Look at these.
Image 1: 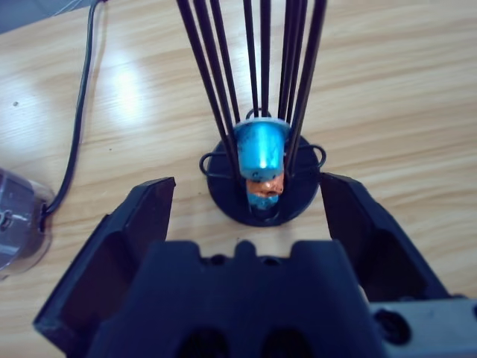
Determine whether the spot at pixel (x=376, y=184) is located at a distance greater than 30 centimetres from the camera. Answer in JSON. {"answer": false}
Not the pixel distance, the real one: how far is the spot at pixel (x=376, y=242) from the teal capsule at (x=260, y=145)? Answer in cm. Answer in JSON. {"answer_cm": 6.6}
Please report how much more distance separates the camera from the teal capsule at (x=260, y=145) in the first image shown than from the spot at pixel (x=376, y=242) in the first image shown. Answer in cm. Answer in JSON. {"answer_cm": 3.5}
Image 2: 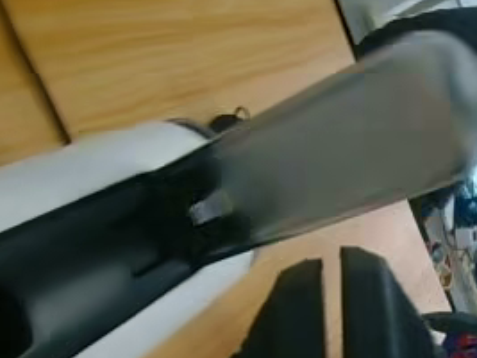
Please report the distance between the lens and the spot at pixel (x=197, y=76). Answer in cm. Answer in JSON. {"answer_cm": 64.2}
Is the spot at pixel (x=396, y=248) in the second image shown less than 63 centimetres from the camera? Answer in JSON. {"answer": false}
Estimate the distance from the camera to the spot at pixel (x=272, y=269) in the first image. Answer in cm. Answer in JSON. {"answer_cm": 5.2}
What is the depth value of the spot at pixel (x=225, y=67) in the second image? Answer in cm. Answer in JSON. {"answer_cm": 68.4}
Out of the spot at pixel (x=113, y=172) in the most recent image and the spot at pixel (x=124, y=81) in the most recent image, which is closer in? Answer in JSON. {"answer": "spot at pixel (x=113, y=172) in the most recent image"}
